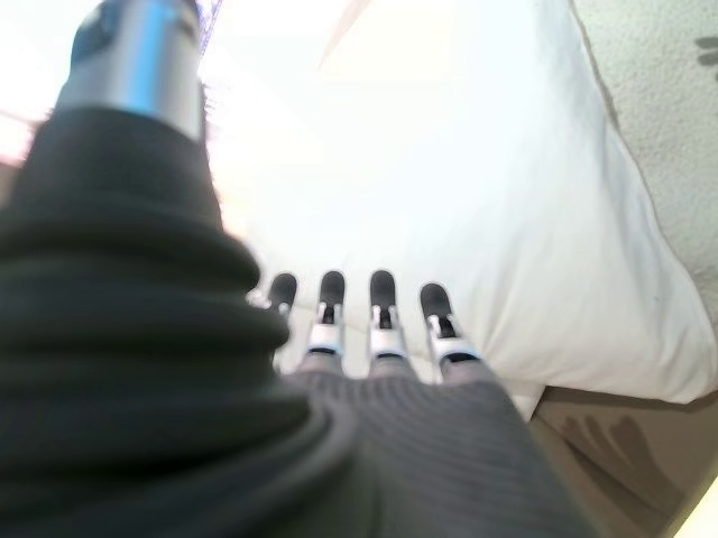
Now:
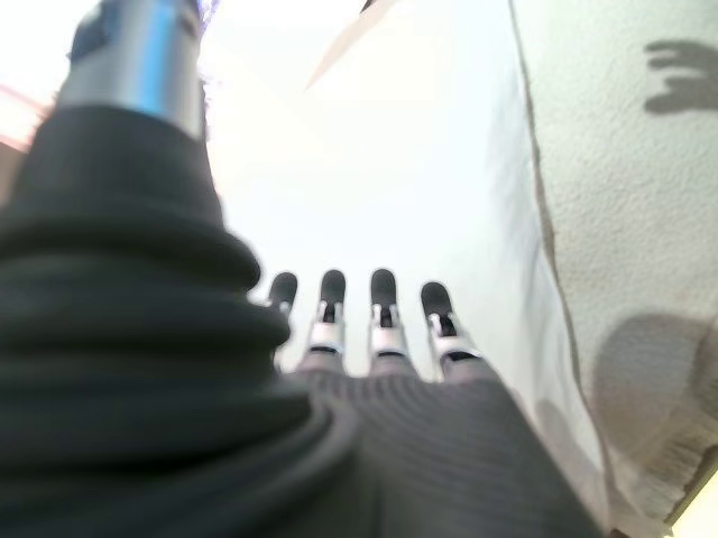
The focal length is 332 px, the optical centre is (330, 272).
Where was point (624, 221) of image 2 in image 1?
[684, 91]
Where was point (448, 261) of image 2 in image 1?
[508, 166]
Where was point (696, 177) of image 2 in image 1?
out of view
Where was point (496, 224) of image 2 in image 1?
[555, 118]
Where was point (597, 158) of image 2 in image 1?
[647, 36]
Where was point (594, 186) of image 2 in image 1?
[649, 63]
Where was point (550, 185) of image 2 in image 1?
[604, 71]
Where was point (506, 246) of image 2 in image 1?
[569, 135]
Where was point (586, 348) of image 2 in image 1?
[664, 221]
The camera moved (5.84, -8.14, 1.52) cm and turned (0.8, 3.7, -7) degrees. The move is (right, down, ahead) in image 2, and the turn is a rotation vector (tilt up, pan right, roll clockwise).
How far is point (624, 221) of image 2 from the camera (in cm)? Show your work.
In image 1: (684, 91)
Lens distortion: too large to triangulate
Estimated depth ≈ 32.5 cm
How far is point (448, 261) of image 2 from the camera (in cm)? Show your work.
In image 1: (508, 166)
Lens distortion: small
Corrected for the turn = (508, 166) rotated by (-0.8, -3.7, 7) degrees = (491, 195)
Shift in y = 195 - 261 = -66 px
Pixels from centre = 195 - 272 = -77 px
Depth = (focal length × move down - pixels from centre × move ahead) / shift = (332 × (-8.14) - (-77) × 1.52) / (-66) = (-2702.48 - (-117.04)) / (-66) = -2585.44 / (-66) = 39.2 cm
